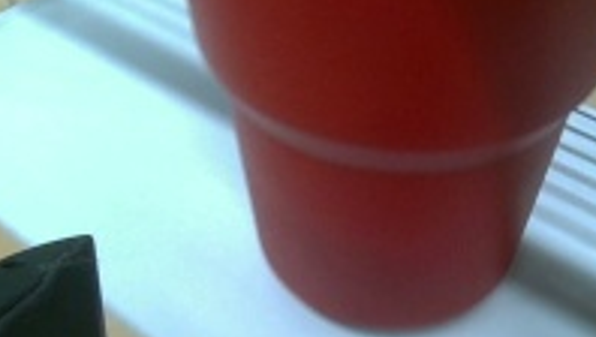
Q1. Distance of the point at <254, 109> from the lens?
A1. 122 mm

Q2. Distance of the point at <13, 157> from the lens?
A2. 224 mm

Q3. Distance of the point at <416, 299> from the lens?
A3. 156 mm

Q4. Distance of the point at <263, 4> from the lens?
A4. 102 mm

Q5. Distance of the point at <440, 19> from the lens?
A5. 94 mm

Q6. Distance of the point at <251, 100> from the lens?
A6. 120 mm

